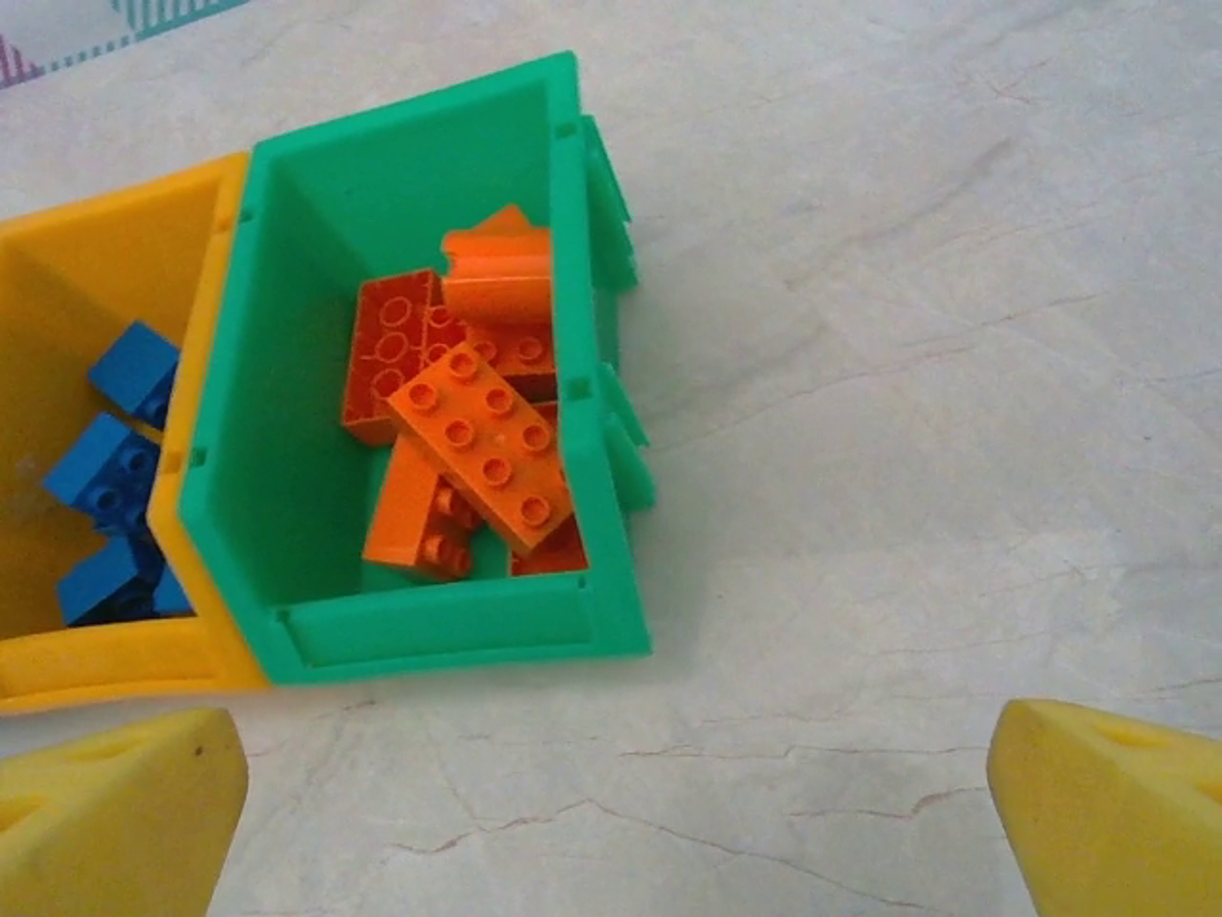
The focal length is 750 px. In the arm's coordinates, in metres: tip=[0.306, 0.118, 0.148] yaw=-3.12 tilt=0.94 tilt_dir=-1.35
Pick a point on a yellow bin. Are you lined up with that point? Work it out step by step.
Yellow bin: at (105, 660)
Spot straight below the gripper: (746, 787)
Error right in the image ≈ -0.192 m
Error up in the image ≈ 0.039 m
Image right, in the arm's axes = (cos(yaw), sin(yaw)) = (cos(-3.12), sin(-3.12)) = (-1.000, -0.022)
Image up, in the arm's axes = (-sin(yaw), cos(yaw)) = (0.022, -1.000)
Move = error right · image right + error up · image up = -0.192 · (-1.000, -0.022) + 0.039 · (0.022, -1.000) = (0.193, -0.035) m
New position = tip + move = (0.306, 0.118) + (0.193, -0.035) = (0.499, 0.083) m
Length of the move = √(0.193² + (-0.035)²) = 0.196 m
Lined up (within 0.02 m)? 0.196 ≥ 0.02, so no
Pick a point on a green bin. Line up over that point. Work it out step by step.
Green bin: at (459, 625)
Spot straight below the gripper: (746, 787)
Error right in the image ≈ -0.072 m
Error up in the image ≈ 0.043 m
Image right, in the arm's axes = (cos(yaw), sin(yaw)) = (cos(-3.12), sin(-3.12)) = (-1.000, -0.022)
Image up, in the arm's axes = (-sin(yaw), cos(yaw)) = (0.022, -1.000)
Move = error right · image right + error up · image up = -0.072 · (-1.000, -0.022) + 0.043 · (0.022, -1.000) = (0.073, -0.041) m
New position = tip + move = (0.306, 0.118) + (0.073, -0.041) = (0.379, 0.077) m
Length of the move = √(0.073² + (-0.041)²) = 0.084 m
Lined up already (within 0.02 m)? 0.084 ≥ 0.02, so no
